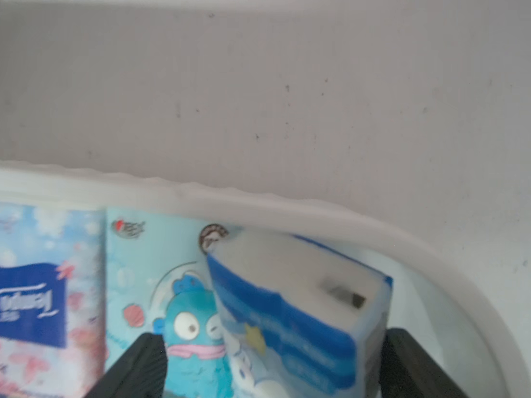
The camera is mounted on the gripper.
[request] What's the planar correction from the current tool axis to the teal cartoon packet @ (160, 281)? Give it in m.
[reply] 0.032 m left and 0.006 m up in the gripper's frame.
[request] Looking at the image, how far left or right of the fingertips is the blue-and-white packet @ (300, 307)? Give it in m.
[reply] Just about 0.008 m right.
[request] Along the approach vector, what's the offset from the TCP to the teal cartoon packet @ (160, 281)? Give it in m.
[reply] That'd be 0.015 m.
